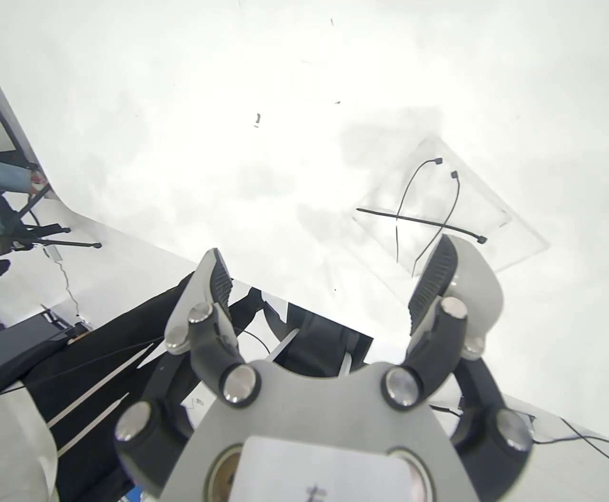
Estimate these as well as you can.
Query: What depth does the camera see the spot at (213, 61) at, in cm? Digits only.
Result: 19
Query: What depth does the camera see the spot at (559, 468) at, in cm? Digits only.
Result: 103
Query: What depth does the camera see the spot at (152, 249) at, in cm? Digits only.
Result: 170
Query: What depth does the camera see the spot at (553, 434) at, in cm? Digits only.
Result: 97
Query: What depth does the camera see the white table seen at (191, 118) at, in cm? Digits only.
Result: 22
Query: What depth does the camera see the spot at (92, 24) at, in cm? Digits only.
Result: 22
